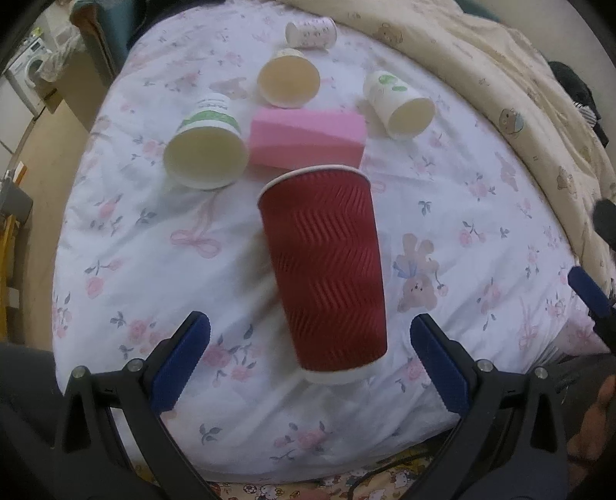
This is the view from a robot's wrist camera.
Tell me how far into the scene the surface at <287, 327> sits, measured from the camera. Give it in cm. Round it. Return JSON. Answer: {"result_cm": 17}
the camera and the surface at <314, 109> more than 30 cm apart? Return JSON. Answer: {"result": false}
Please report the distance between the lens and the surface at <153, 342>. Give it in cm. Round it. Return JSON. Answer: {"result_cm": 15}
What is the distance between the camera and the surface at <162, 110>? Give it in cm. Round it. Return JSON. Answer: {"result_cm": 22}
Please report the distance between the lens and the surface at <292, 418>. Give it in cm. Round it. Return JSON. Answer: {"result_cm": 14}
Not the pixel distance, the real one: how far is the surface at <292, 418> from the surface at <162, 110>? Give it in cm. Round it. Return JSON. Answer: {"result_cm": 36}
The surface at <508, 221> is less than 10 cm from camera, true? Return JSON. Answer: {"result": false}
